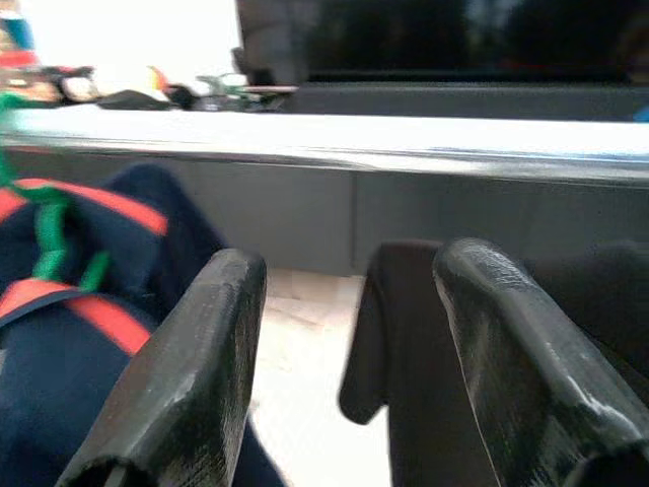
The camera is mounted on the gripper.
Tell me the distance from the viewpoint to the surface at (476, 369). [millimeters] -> 81 mm.
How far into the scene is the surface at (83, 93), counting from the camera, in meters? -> 1.143 m.
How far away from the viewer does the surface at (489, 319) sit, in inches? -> 2.9 in.
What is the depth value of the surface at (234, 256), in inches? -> 3.5 in.
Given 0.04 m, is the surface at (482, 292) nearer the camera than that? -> No.
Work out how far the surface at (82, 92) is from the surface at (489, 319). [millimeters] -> 1360 mm.
